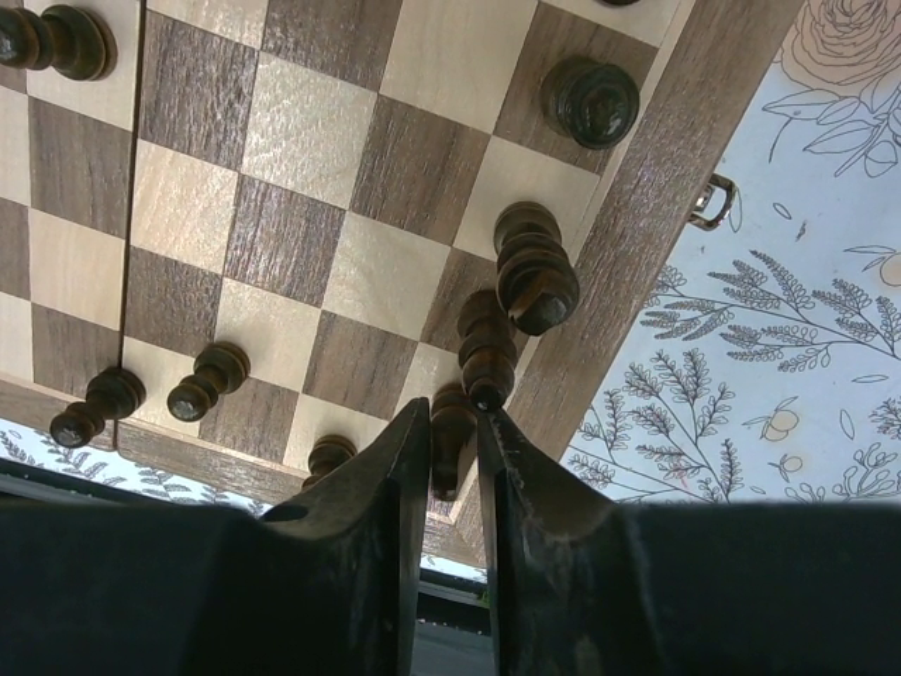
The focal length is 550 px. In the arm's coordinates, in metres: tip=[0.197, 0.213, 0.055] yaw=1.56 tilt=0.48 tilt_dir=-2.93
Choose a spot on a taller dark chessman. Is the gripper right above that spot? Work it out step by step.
Taller dark chessman: pixel (537, 275)
Going straight down, the gripper lands at: (449, 415)
Error right in the picture ≈ 0.020 m
Error up in the picture ≈ 0.048 m
Picture right, in the arm's axes = (cos(yaw), sin(yaw)) = (cos(1.56), sin(1.56)) = (0.011, 1.000)
Picture up, in the arm's axes = (-sin(yaw), cos(yaw)) = (-1.000, 0.011)
Move = error right × picture right + error up × picture up = 0.020 × (0.011, 1.000) + 0.048 × (-1.000, 0.011) = (-0.048, 0.021) m
Target = tip + move = (0.197, 0.213) + (-0.048, 0.021) = (0.149, 0.234) m
Length of the move = √((-0.048)² + 0.021²) = 0.052 m
Lined up (within 0.02 m)? 0.052 ≥ 0.02, so no
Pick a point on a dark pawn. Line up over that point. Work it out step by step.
Dark pawn: pixel (114, 395)
Going straight down, the gripper lands at: (449, 415)
Error right in the picture ≈ -0.106 m
Error up in the picture ≈ -0.004 m
Picture right, in the arm's axes = (cos(yaw), sin(yaw)) = (cos(1.56), sin(1.56)) = (0.011, 1.000)
Picture up, in the arm's axes = (-sin(yaw), cos(yaw)) = (-1.000, 0.011)
Move = error right × picture right + error up × picture up = -0.106 × (0.011, 1.000) + (-0.004) × (-1.000, 0.011) = (0.003, -0.106) m
Target = tip + move = (0.197, 0.213) + (0.003, -0.106) = (0.200, 0.107) m
Length of the move = √(0.003² + (-0.106)²) = 0.106 m
Lined up before moving (within 0.02 m)? 0.106 ≥ 0.02, so no
